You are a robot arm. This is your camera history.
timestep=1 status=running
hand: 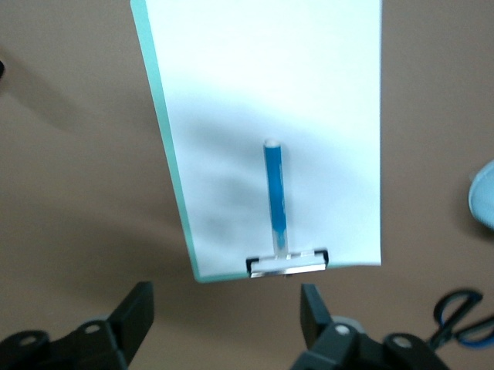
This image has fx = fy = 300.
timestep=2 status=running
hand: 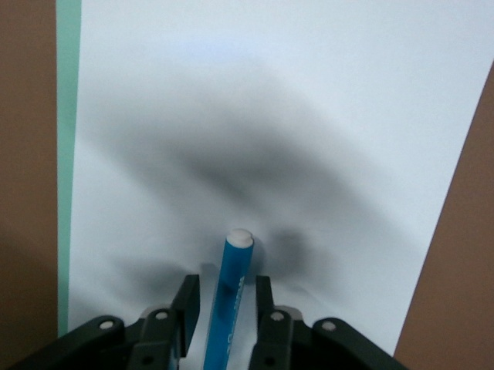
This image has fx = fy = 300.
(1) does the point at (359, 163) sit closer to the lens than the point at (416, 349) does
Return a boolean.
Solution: True
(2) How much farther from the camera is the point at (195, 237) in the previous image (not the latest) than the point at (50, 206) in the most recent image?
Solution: 16 centimeters
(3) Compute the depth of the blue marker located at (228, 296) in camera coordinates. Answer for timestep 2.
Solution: Roughly 17 centimeters
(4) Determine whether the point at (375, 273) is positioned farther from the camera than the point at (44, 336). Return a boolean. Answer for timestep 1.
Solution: True
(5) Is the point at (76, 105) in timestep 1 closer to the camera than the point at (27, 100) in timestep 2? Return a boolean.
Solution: False
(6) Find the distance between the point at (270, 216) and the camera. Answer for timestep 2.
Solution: Roughly 17 centimeters
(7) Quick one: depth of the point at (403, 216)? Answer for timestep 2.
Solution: Roughly 17 centimeters
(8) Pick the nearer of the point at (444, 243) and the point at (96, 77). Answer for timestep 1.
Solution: The point at (96, 77)
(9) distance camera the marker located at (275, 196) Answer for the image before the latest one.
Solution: Roughly 32 centimeters
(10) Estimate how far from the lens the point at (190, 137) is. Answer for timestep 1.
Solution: Roughly 31 centimeters
